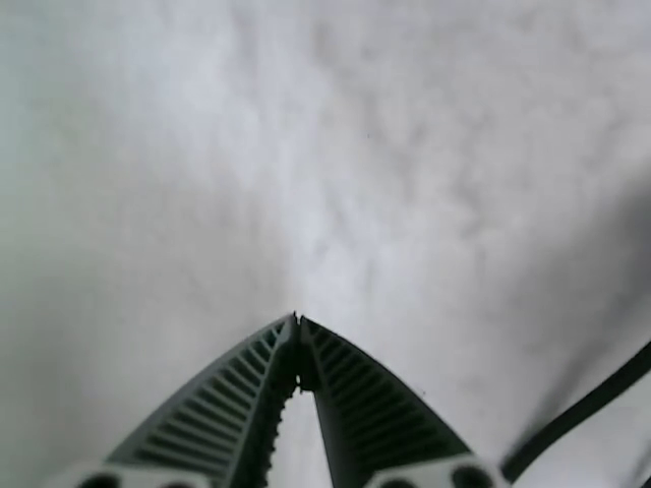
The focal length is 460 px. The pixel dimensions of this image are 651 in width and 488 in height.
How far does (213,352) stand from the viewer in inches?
5.67

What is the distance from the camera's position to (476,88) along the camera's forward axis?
12.1 centimetres

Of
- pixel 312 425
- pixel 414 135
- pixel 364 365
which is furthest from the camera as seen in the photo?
pixel 312 425

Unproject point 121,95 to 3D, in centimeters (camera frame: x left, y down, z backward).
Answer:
(5.8, -4.2, -13.1)

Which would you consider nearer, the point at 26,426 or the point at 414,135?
the point at 414,135

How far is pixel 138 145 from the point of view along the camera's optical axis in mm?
133

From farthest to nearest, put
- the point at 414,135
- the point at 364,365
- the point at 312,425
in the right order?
1. the point at 312,425
2. the point at 414,135
3. the point at 364,365

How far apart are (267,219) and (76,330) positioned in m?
0.073

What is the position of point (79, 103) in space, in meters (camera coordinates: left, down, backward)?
(0.071, -0.041, -0.133)

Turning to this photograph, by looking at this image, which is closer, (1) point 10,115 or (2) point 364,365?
(2) point 364,365

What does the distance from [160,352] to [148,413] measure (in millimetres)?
22

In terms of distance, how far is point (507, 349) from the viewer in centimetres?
13.4

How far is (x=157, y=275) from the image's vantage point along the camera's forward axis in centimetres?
14.1

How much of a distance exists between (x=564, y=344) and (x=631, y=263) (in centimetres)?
2.8

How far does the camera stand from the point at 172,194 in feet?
0.443

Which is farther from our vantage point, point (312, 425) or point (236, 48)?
point (312, 425)

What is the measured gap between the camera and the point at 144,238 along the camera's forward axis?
0.139 m

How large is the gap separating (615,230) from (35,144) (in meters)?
0.167

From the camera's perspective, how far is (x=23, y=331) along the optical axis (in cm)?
14.9

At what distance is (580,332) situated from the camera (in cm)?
13.1

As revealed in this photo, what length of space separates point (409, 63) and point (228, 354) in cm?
8.7

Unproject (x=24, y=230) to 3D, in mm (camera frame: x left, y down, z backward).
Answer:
(93, -4, -142)

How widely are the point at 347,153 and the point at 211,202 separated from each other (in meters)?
0.042
